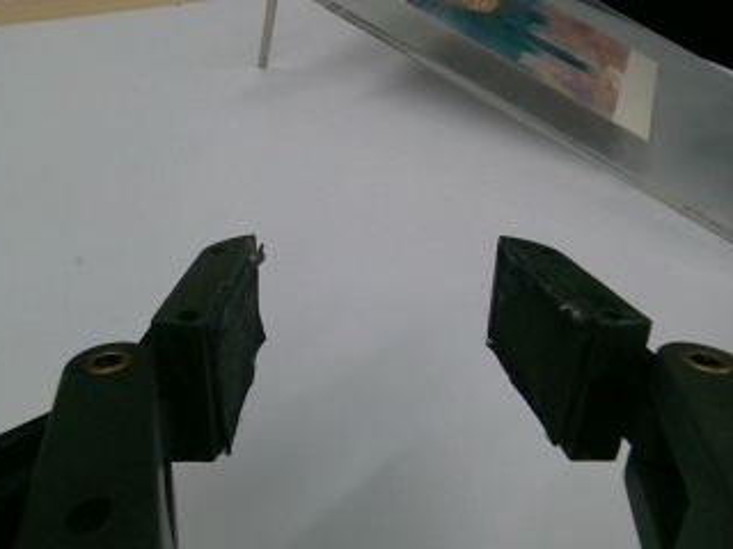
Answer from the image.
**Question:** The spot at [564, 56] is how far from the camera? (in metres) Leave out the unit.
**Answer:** 0.318

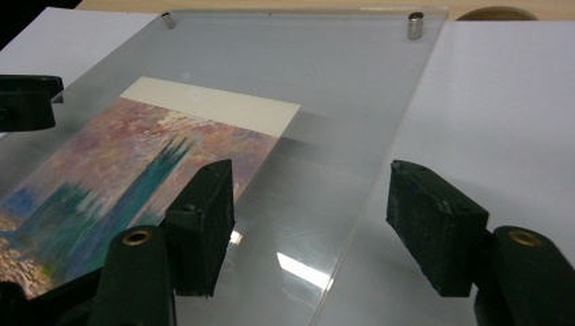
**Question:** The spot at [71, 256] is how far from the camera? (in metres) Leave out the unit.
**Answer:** 0.124

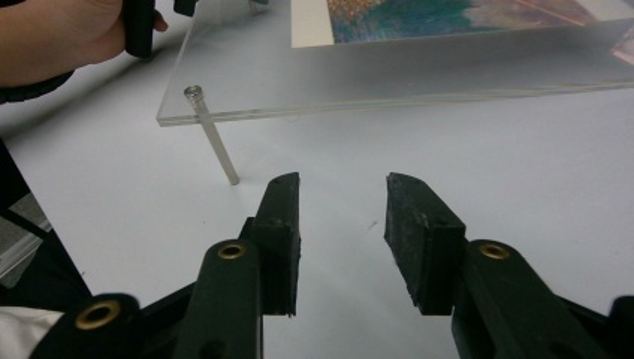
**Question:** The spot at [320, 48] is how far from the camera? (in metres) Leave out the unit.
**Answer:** 0.172

